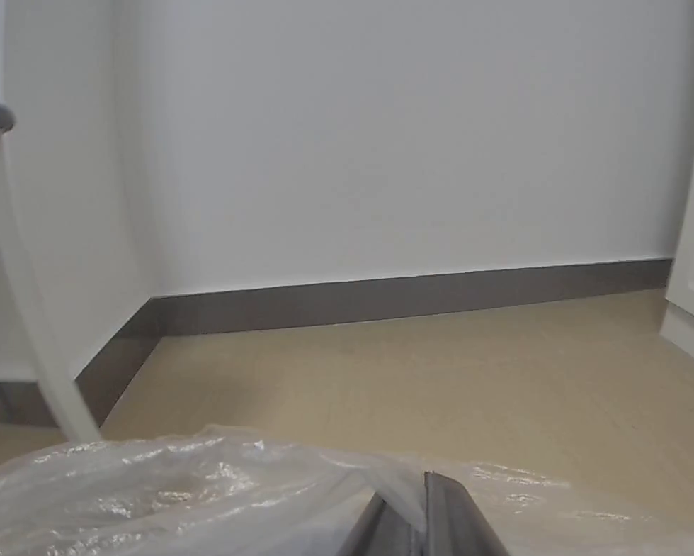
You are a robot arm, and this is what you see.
- how much farther is point (x=272, y=284) compared to point (x=149, y=423)
- My estimate is 21.9 cm.
- how much farther is point (x=680, y=114) compared to point (x=537, y=386)
- My estimate is 8.9 cm.
- Depth of point (x=334, y=61) from the viewer?
- Point (x=334, y=61) sits about 59.4 cm away.
- If you stretched a string from point (x=537, y=386) straight to point (x=149, y=423), how long would it be?
- Somewhere around 62.0 cm.
- Point (x=594, y=106) — depth?
- Depth: 61.6 cm.
- 20 cm — is point (x=637, y=354) closer than that to the camera? Answer yes or no.
- no
